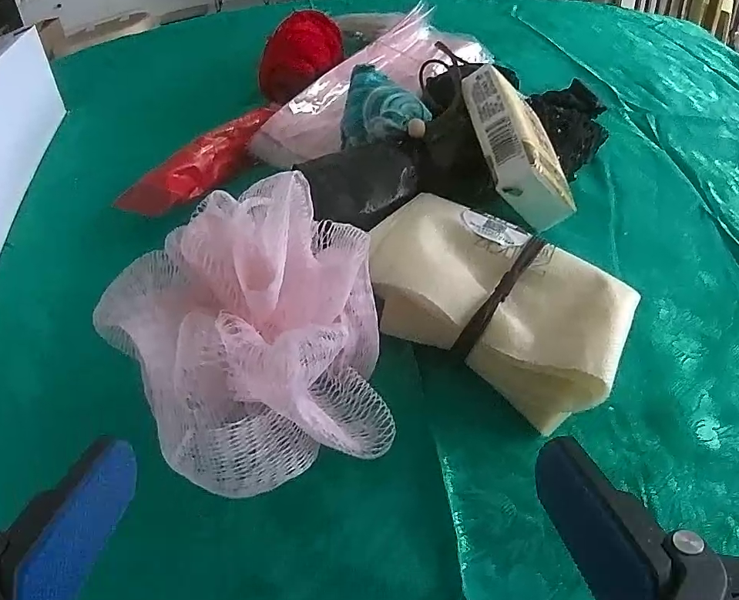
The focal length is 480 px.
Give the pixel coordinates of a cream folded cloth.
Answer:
[511,320]

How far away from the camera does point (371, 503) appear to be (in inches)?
6.12

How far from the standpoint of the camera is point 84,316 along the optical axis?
0.203 meters

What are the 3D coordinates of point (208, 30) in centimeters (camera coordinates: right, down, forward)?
(-18.1, -31.5, 46.3)

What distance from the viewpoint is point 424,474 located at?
162 millimetres

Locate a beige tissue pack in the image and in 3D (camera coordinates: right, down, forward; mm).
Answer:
(518, 143), at (69, -71, 201)

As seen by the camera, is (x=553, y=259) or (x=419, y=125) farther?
(x=419, y=125)

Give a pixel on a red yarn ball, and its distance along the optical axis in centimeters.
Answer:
(299, 51), 29.0 centimeters

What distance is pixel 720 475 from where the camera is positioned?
0.498 ft

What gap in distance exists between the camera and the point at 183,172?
0.244 m

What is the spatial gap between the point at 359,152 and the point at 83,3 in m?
3.011

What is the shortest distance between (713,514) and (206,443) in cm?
19.5

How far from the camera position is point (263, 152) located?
0.269m

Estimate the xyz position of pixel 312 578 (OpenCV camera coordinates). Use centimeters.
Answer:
(-1.7, 9.3, 13.8)

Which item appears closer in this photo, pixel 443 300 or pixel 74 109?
pixel 443 300

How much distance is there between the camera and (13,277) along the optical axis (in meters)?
0.222

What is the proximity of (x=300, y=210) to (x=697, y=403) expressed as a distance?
0.616 ft

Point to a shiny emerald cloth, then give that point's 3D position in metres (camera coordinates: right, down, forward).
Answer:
(673, 205), at (0.194, -0.059, 0.253)

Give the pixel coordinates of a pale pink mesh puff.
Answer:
[249, 328]

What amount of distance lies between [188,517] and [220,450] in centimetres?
5.1

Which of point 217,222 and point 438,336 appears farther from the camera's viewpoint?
point 438,336

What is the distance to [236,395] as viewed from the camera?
125 mm
